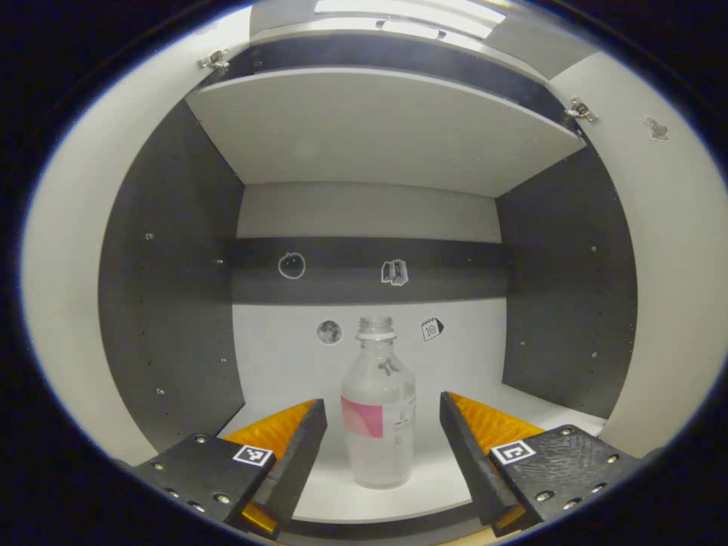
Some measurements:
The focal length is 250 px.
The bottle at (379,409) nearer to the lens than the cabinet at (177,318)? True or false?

true

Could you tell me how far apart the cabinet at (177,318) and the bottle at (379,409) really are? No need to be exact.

They're about 22 cm apart.

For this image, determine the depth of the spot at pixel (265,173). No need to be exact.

Approximately 37 cm.

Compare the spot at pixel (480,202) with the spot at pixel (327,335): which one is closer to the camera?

the spot at pixel (327,335)

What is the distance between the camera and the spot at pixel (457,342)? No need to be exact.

I'd estimate 41 cm.

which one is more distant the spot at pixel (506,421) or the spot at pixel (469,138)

The spot at pixel (469,138), I'd say.

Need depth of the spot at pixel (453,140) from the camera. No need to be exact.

It's about 28 cm away.

